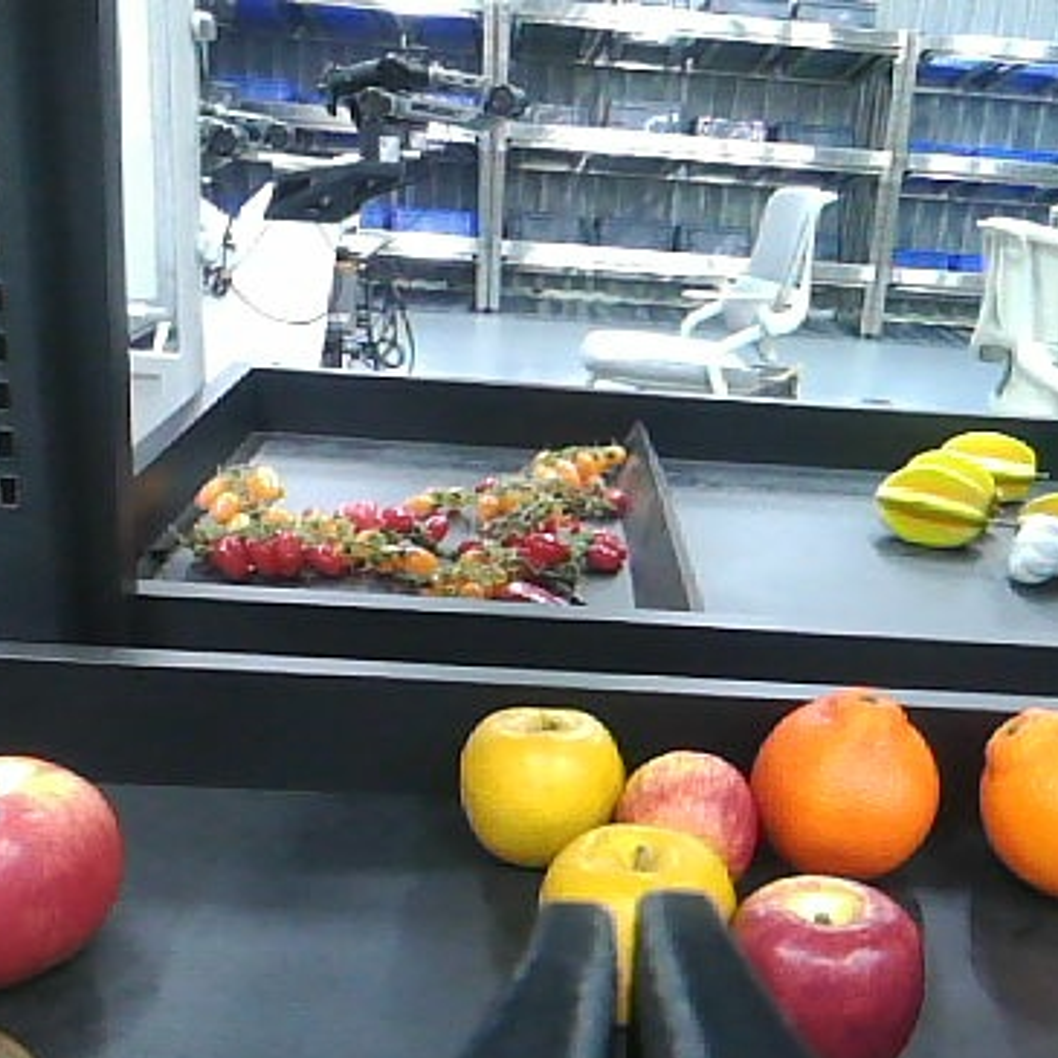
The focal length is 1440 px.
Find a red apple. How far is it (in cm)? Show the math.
Pixel: (827, 975)
Edges: (789, 878), (903, 1049)
Size in pixels = √((903 - 789)² + (1049 - 878)²) = 206 px
True size ≈ 7.8 cm
Distance from the camera = focal length × true size / size in pixels = 1440 × 7.8 / 206 = 54.5 cm
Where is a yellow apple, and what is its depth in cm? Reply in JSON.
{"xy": [636, 865], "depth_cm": 59.5}
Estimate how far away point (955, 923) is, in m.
0.696
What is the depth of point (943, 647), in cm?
88.1
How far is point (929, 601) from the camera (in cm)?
116.9
